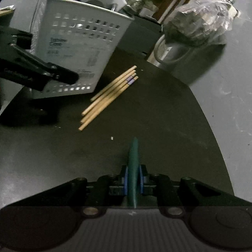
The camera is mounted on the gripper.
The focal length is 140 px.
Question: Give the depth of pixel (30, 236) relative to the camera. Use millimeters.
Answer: 31

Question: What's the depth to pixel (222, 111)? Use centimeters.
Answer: 38.8

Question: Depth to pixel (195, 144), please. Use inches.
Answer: 11.6

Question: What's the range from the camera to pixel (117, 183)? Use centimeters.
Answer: 9.5

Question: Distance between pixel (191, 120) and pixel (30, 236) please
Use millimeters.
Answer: 395

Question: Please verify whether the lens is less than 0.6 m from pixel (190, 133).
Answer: yes

